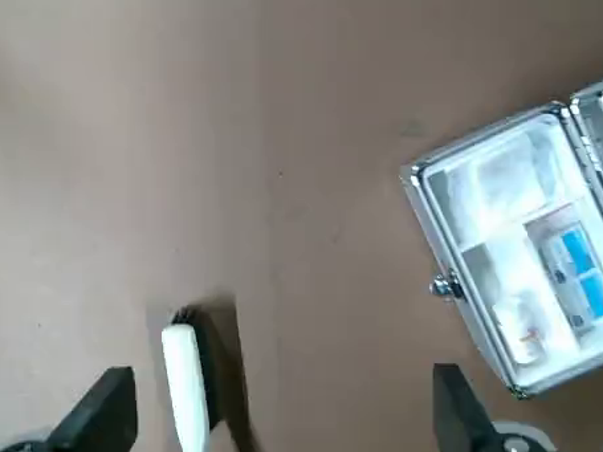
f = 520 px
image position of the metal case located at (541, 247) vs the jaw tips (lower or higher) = Higher
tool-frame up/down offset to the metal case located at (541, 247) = Down: 4 centimeters
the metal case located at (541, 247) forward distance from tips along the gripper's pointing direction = 35 centimeters
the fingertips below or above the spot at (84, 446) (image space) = Above
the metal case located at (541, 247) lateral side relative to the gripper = Right
